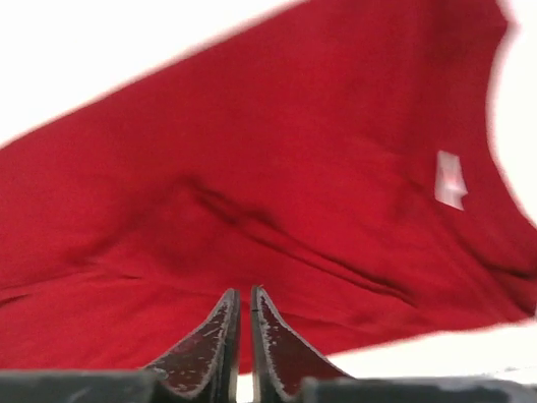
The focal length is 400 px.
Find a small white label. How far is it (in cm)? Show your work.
Location: (450, 179)
Edge pixels: (449, 206), (453, 155)
Span in the image = sqrt((453 - 449)^2 + (206 - 155)^2) = 51 px
Actual span ≈ 3.1 cm
Distance = focal length * actual span / span in the image = 400 * 3.1 / 51 = 24.3 cm
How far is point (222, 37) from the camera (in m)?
0.230
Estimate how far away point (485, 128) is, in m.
0.225
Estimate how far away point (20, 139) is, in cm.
27.9
